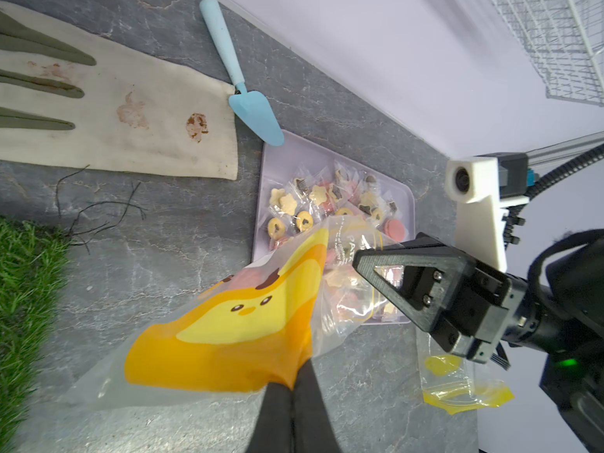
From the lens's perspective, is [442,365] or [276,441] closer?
[276,441]

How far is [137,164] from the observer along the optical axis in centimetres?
27.9

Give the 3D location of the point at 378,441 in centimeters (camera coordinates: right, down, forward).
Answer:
(13.0, 34.9, 47.1)

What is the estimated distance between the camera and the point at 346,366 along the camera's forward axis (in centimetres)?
44.4

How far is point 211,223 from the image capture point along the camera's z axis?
33.0 centimetres

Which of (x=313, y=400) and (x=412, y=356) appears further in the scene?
(x=412, y=356)

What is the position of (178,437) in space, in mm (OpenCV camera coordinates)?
(-136, 216, 284)

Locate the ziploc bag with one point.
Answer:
[233,348]

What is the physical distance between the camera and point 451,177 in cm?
21.8

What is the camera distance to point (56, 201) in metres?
0.240

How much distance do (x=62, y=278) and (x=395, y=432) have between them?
0.567m

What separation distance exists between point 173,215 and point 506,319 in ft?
1.073

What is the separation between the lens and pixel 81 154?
0.251m

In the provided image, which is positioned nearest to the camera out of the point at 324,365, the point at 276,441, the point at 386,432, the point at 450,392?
the point at 276,441

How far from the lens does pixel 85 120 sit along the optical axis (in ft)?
0.826

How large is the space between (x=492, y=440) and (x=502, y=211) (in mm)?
768

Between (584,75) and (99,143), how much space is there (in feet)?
1.710

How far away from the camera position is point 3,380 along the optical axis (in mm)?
190
